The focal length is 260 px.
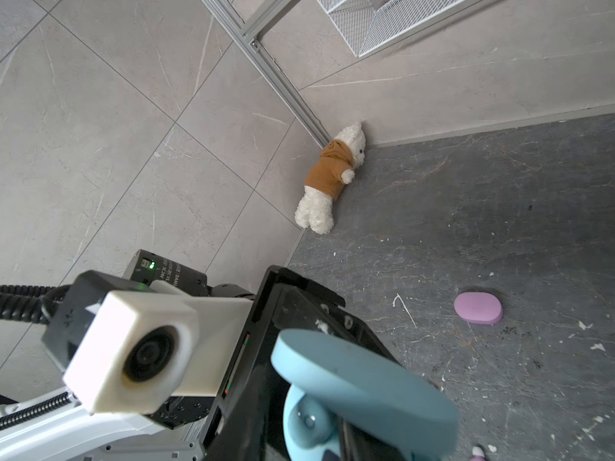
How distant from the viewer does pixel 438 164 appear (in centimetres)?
58.2

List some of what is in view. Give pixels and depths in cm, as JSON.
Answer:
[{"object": "shut lilac case", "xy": [477, 308], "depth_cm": 38.0}]

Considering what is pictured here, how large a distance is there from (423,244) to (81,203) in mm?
692

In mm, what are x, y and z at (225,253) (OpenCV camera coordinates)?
(-230, 61, 723)

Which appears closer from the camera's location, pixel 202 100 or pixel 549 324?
pixel 549 324

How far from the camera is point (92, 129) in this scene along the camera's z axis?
0.52 metres

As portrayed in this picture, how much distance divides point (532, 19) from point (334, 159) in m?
0.43

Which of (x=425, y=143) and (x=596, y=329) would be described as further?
(x=425, y=143)

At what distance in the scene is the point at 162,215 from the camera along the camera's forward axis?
614 mm

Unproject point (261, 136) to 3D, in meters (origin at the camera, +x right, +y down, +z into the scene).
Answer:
(-0.135, -0.254, 0.749)

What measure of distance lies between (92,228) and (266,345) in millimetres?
590

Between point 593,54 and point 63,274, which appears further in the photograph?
point 63,274

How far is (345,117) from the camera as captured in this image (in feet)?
2.51

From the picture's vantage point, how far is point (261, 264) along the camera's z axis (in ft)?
2.61

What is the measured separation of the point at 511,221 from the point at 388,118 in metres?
0.38

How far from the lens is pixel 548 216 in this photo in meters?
0.40

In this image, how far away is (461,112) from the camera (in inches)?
22.25

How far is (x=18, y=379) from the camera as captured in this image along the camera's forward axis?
0.49 metres
